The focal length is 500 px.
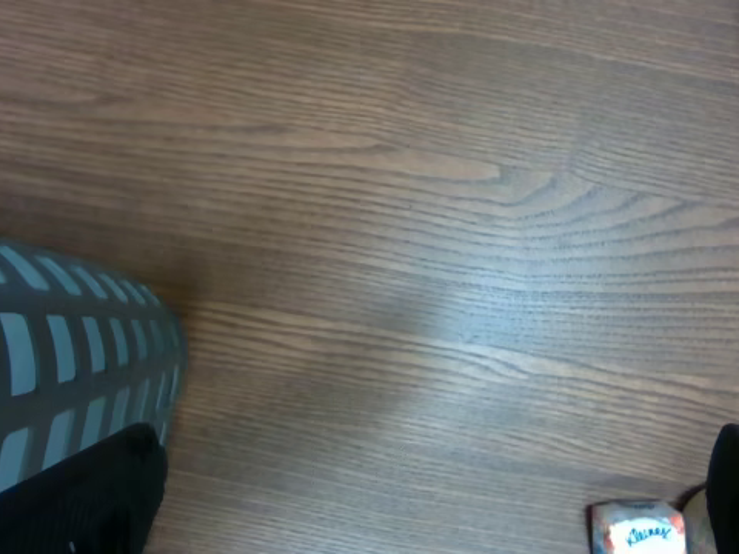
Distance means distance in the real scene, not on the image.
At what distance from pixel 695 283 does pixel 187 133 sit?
36.2 cm

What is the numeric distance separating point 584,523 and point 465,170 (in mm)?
252

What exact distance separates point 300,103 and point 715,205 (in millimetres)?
296

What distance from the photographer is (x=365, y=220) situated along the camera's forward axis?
33.9cm

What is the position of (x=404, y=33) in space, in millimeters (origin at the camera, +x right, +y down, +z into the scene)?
(24, -169, 344)

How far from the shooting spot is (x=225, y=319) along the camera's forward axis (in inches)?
13.37

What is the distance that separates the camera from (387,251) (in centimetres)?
33.7

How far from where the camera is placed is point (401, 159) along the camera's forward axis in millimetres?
340

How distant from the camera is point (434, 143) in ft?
1.113

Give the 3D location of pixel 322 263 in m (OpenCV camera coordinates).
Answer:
(-0.031, -0.009, 0.338)

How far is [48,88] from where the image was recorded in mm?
352

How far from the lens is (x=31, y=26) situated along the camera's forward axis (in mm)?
354

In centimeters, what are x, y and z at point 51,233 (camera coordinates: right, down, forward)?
(-21.0, -2.9, 34.7)

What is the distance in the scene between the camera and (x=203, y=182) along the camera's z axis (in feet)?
1.130

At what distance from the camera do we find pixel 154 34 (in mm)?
350

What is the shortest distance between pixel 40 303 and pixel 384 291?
0.198 meters

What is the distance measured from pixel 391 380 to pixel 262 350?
8.8cm

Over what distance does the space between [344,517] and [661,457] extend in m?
0.218
